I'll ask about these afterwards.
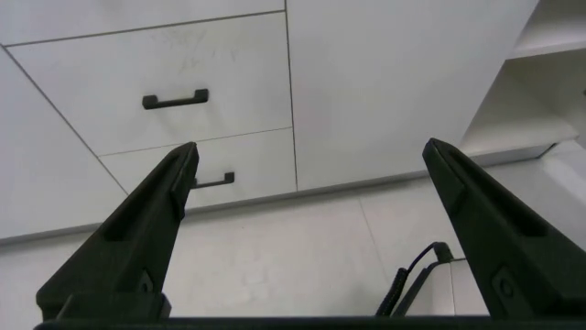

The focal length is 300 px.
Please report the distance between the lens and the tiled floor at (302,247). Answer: Judging by eye, the tiled floor at (302,247) is 0.753 meters from the camera.
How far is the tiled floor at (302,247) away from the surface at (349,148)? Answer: Taking depth into account, the tiled floor at (302,247) and the surface at (349,148) are 0.281 meters apart.
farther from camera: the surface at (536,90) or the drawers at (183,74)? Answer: Comparing how far the surface at (536,90) and the drawers at (183,74) are from the camera, the farther is the surface at (536,90).
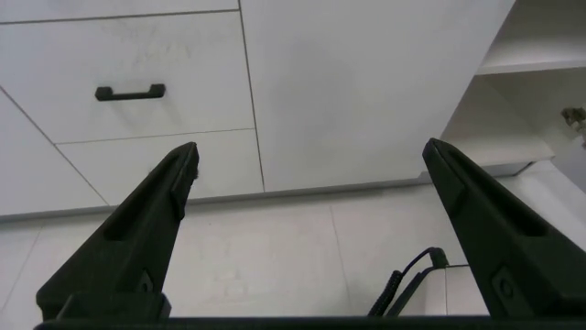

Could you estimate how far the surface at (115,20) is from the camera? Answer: From the viewpoint of this photo, the surface at (115,20) is 0.397 meters away.
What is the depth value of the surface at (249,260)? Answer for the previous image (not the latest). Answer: Along the camera's viewing axis, the surface at (249,260) is 0.738 meters out.
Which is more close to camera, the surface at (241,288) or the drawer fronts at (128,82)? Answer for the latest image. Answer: Between the surface at (241,288) and the drawer fronts at (128,82), the one that comes first in depth is the drawer fronts at (128,82).
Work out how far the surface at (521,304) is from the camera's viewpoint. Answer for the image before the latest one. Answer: The distance from the camera to the surface at (521,304) is 0.076 meters.
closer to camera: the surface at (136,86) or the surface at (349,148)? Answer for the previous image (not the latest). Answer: From the camera's viewpoint, the closer of the surface at (136,86) and the surface at (349,148) is the surface at (136,86).
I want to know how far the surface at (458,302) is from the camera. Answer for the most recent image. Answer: The distance between the lens and the surface at (458,302) is 0.453 meters.
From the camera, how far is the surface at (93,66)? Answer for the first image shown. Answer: Seen from the camera, the surface at (93,66) lies at a depth of 0.435 meters.
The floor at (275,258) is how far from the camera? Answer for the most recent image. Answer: The camera is separated from the floor at (275,258) by 0.733 meters.
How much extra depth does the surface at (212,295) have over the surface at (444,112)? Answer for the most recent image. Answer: Along the depth axis, the surface at (212,295) lies beyond the surface at (444,112) by 0.096 meters.
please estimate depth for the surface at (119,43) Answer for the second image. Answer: The surface at (119,43) sits 0.421 meters from the camera.
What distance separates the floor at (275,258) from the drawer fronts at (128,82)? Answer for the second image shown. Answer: The drawer fronts at (128,82) lie at a distance from the floor at (275,258) of about 0.490 meters.
